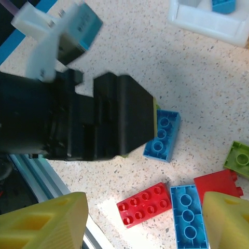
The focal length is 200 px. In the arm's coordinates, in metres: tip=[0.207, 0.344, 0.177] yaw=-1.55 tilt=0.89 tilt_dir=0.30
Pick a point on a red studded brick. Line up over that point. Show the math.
Red studded brick: at (143, 204)
Spot straight below the gripper: (187, 205)
Error right in the image ≈ -0.051 m
Error up in the image ≈ 0.001 m
Image right, in the arm's axes = (cos(yaw), sin(yaw)) = (cos(-1.55), sin(-1.55)) = (0.021, -1.000)
Image up, in the arm's axes = (-sin(yaw), cos(yaw)) = (1.000, 0.021)
Move = error right * image right + error up * image up = -0.051 * (0.021, -1.000) + 0.001 * (1.000, 0.021) = (0.000, 0.051) m
Goal = tip + move = (0.207, 0.344) + (0.000, 0.051) = (0.207, 0.395) m
Length of the move = sqrt(0.000^2 + 0.051^2) = 0.051 m
Lined up already (within 0.02 m)? 0.051 >= 0.02, so no
